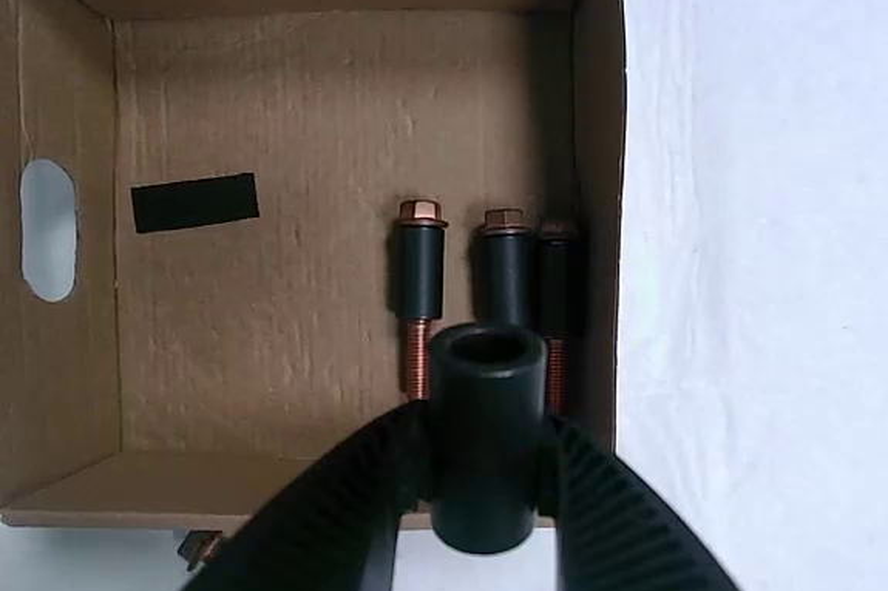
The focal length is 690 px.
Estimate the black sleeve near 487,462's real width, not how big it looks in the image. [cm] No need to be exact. 2
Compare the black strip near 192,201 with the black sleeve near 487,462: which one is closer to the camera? black sleeve
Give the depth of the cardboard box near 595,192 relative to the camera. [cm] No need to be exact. 23
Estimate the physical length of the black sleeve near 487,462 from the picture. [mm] 44
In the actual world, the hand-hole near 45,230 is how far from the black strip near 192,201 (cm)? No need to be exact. 6
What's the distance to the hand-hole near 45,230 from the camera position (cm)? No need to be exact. 27
